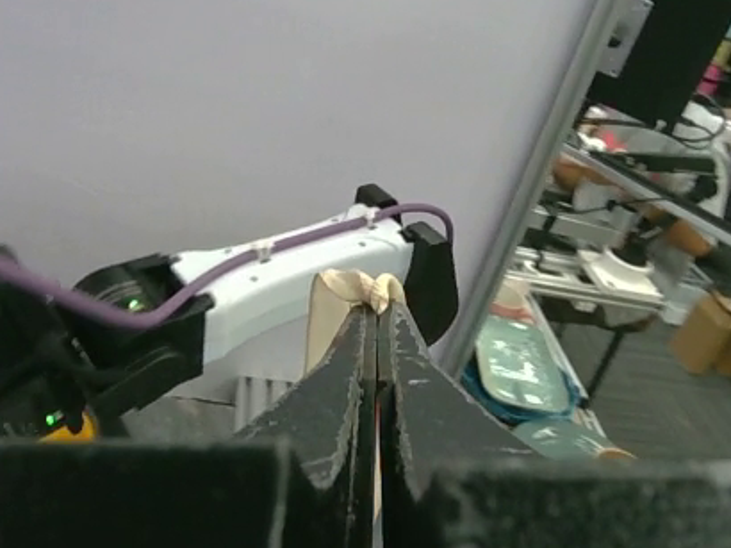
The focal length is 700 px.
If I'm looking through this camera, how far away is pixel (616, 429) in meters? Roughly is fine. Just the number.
2.4
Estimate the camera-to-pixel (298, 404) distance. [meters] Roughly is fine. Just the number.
0.1
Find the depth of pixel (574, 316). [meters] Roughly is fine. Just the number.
1.5
